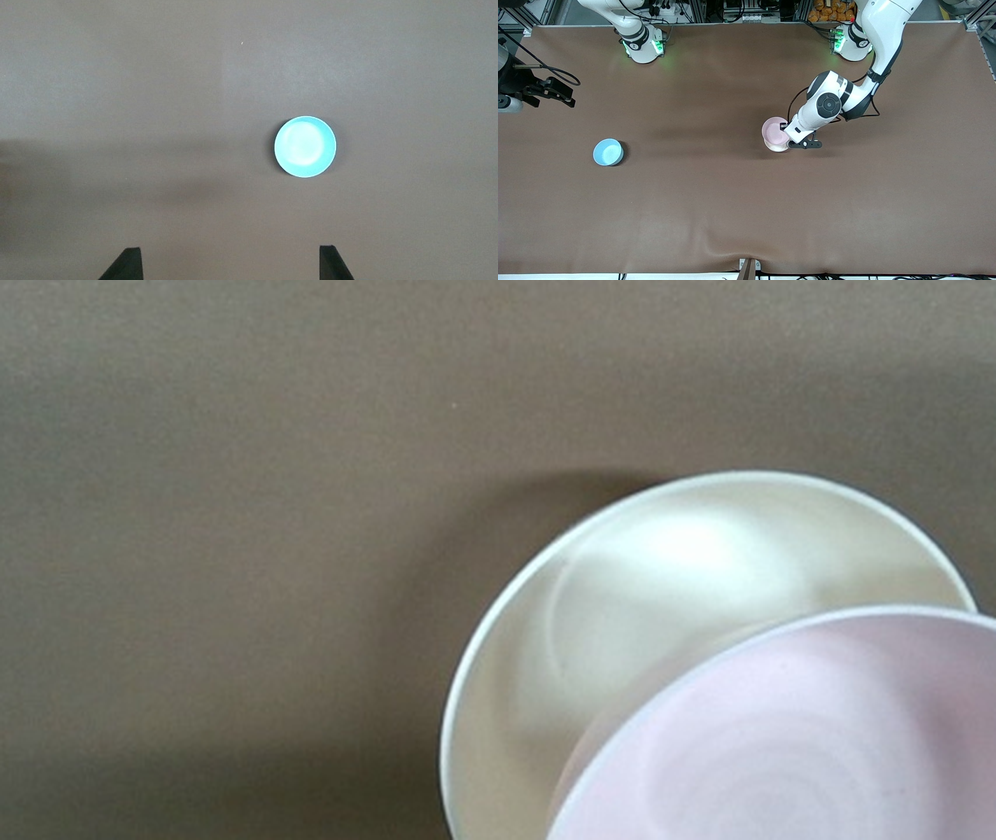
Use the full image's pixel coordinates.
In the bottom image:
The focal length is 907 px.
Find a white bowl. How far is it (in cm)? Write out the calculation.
Position in the image: (630, 621)
Endpoints: (442, 763), (882, 504)
Apparent size = √((882 − 442)² + (763 − 504)²) = 511 px
Physical size ≈ 11.4 cm
Depth = focal length × physical size / apparent size = 907 × 11.4 / 511 = 20.2 cm
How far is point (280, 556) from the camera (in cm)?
20.1
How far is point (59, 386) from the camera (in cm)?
18.4
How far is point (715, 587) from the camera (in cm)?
21.0
